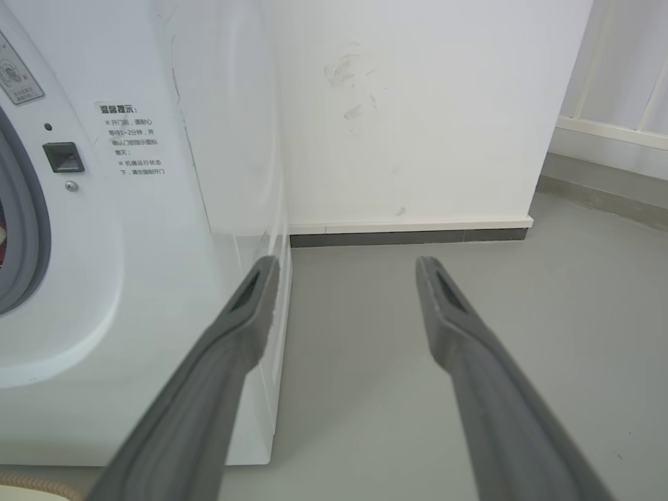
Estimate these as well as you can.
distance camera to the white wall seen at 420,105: 80.0 cm.
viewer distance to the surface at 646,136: 115.5 cm.
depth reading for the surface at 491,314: 76.5 cm.
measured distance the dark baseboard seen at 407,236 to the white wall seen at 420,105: 35.5 cm.
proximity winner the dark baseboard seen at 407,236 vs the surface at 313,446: The surface at 313,446.
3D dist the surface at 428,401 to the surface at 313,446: 21.2 cm.
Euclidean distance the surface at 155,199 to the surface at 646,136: 157.8 cm.
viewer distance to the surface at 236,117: 37.2 cm.
